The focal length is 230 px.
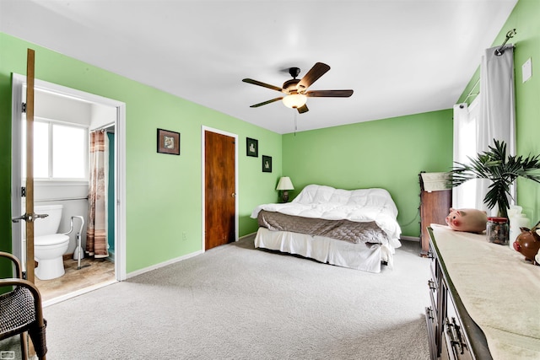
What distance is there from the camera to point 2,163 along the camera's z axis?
1884 millimetres

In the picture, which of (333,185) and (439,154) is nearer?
(439,154)

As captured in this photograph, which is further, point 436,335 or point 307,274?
point 307,274

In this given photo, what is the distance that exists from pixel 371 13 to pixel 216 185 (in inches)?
124

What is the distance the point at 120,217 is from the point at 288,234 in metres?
2.27

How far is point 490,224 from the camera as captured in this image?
1.29 m

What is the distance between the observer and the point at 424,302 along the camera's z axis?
2.13 meters

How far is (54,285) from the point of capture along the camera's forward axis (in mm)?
2512

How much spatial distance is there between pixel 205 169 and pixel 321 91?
2.24 metres

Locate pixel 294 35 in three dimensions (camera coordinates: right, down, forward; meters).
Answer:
(0.21, -1.23, 1.92)

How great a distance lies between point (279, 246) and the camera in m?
3.59

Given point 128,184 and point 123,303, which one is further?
point 128,184

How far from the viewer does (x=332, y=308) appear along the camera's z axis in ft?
6.73

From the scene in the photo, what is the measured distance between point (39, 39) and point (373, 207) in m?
4.66

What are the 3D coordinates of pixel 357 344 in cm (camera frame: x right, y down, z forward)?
(63, 118, 162)

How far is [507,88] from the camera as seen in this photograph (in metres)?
1.60

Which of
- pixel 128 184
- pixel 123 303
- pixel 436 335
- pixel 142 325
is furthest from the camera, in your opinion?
pixel 128 184

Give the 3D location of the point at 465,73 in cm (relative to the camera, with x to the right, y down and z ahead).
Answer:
(225, -123, 261)

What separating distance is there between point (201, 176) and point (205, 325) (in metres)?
2.31

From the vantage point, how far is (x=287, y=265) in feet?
10.2

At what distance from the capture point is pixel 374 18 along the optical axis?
1.72 metres

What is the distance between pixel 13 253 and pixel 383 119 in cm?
547

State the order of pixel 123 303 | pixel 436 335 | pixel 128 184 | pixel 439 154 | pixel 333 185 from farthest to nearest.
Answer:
1. pixel 333 185
2. pixel 439 154
3. pixel 128 184
4. pixel 123 303
5. pixel 436 335
